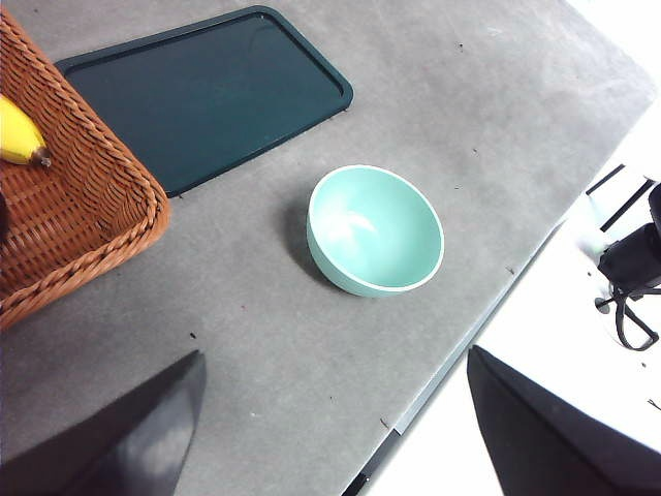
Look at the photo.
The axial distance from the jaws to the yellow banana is 8.8 inches.
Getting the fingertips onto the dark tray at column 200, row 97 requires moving 5.3 inches left, 1.9 inches up and 14.6 inches forward.
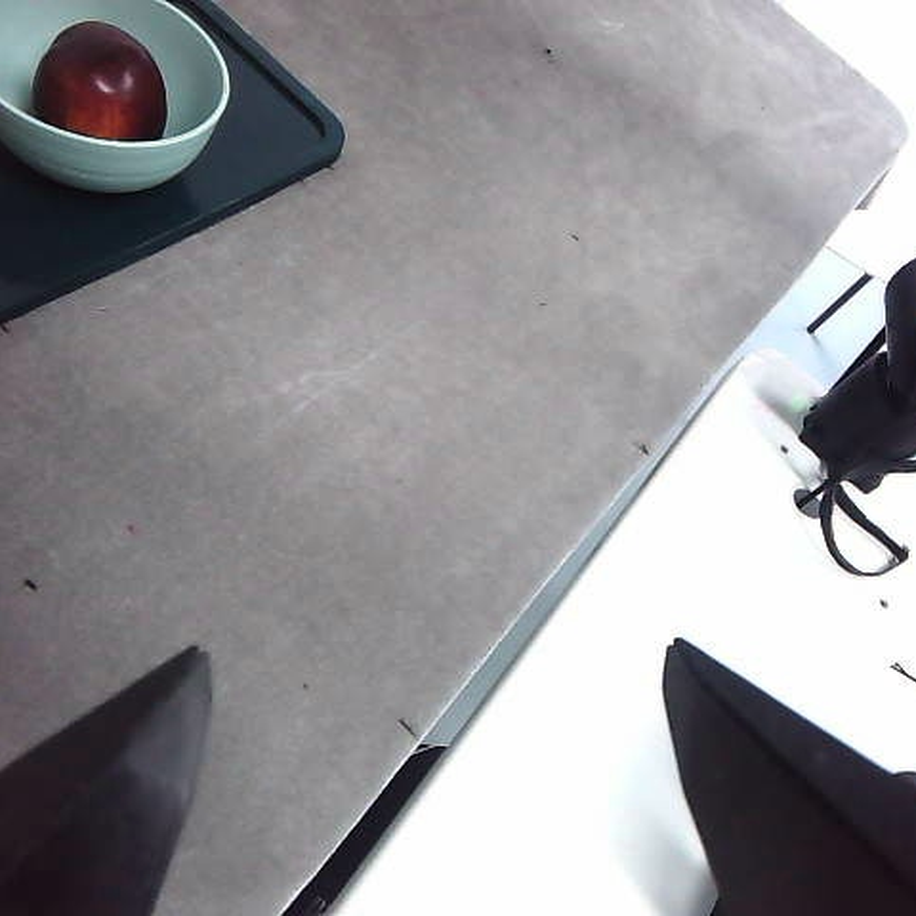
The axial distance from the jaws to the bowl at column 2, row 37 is 14.0 inches.
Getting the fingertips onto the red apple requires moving 6.3 inches left, 3.6 inches up and 13.1 inches forward.
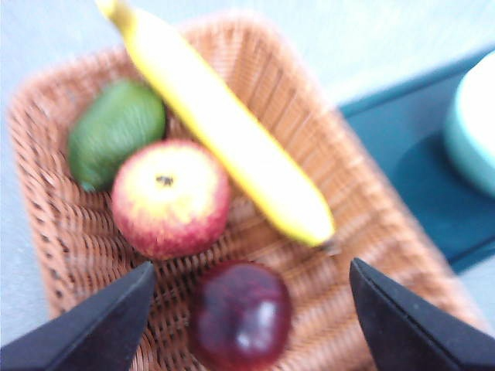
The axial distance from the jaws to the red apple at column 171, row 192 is 3.0 inches.
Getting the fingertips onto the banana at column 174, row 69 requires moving 2.0 inches left, 2.4 inches up and 5.3 inches forward.
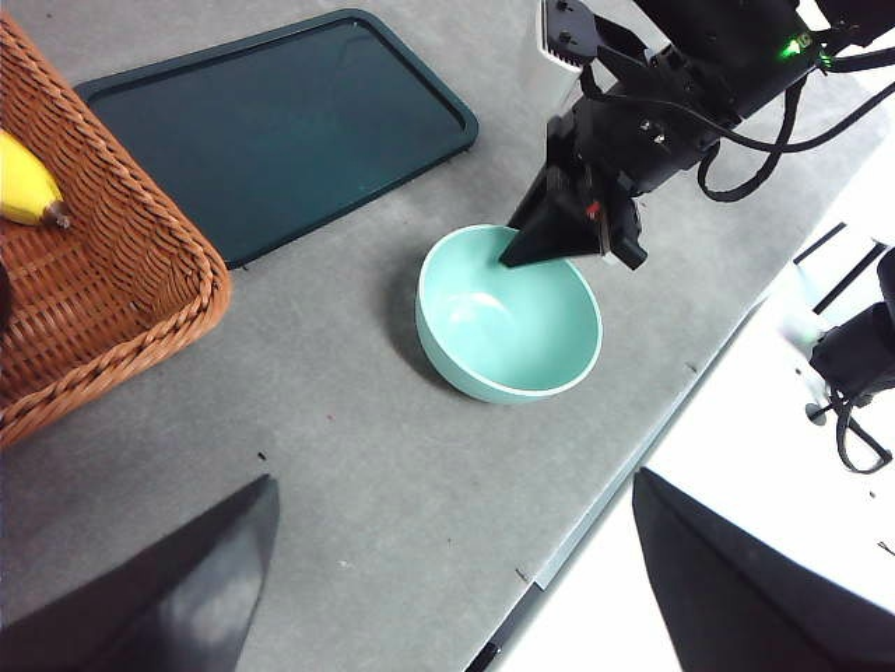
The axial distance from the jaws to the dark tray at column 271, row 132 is 14.6 inches.
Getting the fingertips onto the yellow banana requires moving 8.6 inches left, 0.8 inches up and 8.8 inches forward.
